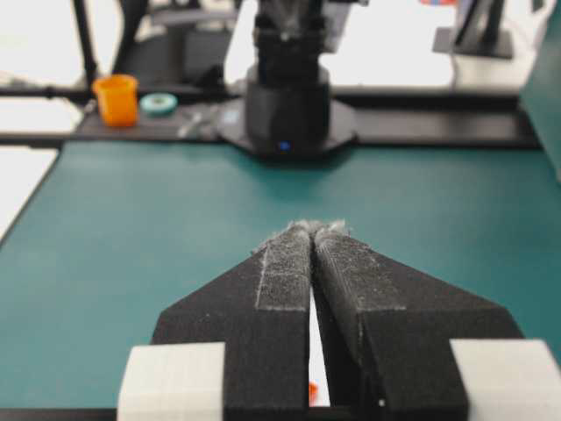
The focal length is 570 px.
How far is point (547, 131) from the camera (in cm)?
79.0
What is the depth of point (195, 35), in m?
1.511
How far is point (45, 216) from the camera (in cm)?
66.1
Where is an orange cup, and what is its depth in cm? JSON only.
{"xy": [117, 99], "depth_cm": 83.5}
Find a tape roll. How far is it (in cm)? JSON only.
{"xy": [159, 103], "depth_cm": 91.1}
